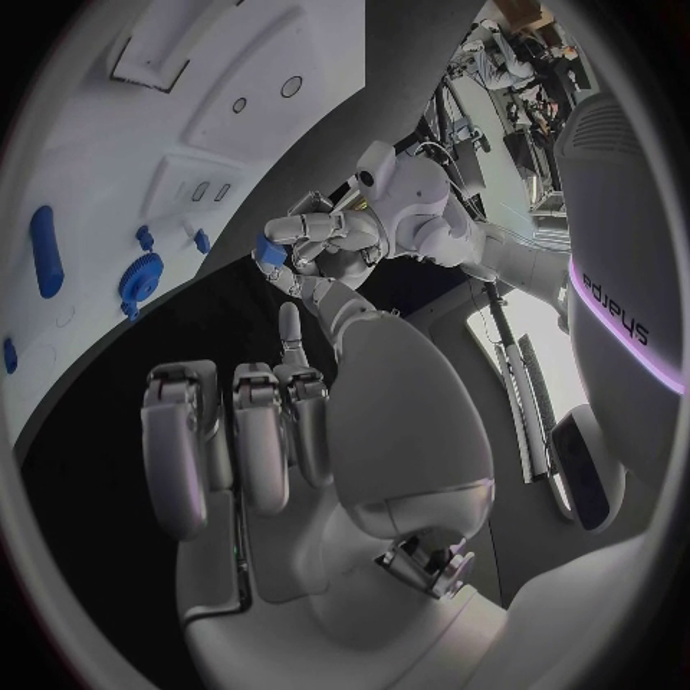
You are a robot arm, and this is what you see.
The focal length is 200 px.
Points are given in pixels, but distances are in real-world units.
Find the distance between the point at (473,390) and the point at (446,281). distance from the point at (473,390) to the point at (446,281) is roughly 164.0 cm
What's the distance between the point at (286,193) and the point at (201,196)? The estimated distance from the point at (201,196) to the point at (286,193) is 25.3 cm.
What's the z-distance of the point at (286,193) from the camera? The depth at the point at (286,193) is 35.9 cm.
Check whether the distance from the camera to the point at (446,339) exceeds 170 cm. yes
